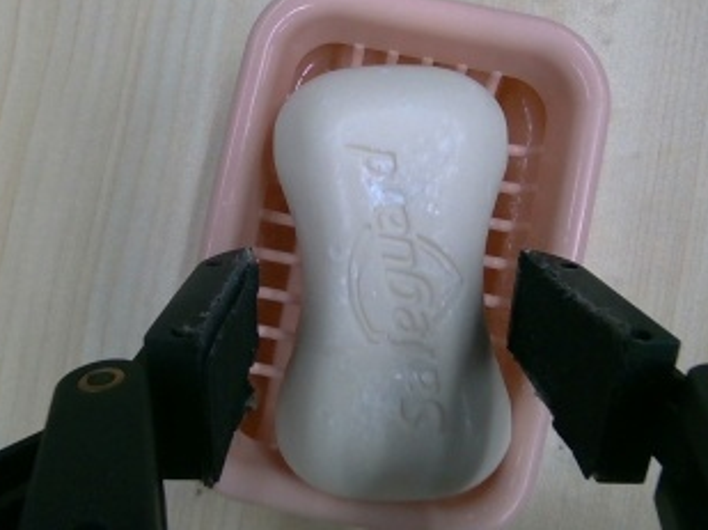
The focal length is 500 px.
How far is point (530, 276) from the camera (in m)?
0.091
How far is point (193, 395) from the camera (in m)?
0.068
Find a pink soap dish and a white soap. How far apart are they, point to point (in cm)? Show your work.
Pink soap dish: pixel (340, 24), depth ≈ 12.4 cm
White soap: pixel (392, 407), depth ≈ 10.0 cm
Offset in the image plane ≈ 8.9 cm
Depth offset = 12.4 - 10.0 = 2.4 cm
Straight-line distance = √(offset in the image plane² + depth offset²) = √(8.9² + 2.4²) = 9.2 cm
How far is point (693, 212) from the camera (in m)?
0.143
